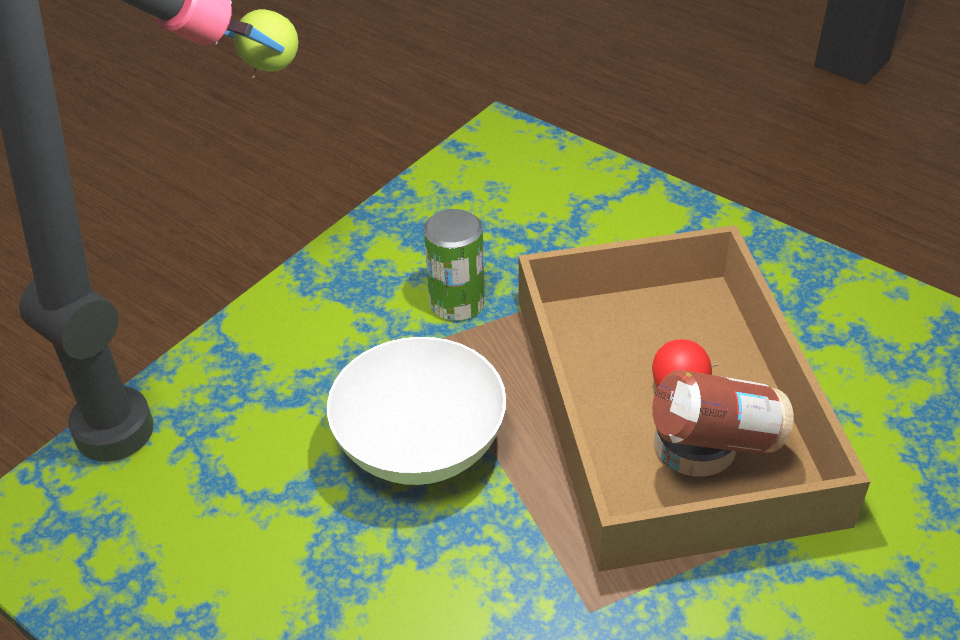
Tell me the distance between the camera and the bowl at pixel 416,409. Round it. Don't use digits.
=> four feet
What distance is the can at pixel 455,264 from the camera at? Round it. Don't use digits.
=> four feet
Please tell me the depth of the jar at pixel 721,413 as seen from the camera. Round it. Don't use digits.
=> four feet
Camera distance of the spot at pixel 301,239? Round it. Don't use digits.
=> eight feet
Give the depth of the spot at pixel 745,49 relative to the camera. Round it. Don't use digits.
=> ten feet
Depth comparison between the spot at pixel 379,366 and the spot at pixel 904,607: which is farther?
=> the spot at pixel 379,366
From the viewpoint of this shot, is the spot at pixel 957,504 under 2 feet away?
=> nope
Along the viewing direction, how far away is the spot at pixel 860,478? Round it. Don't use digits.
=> four feet
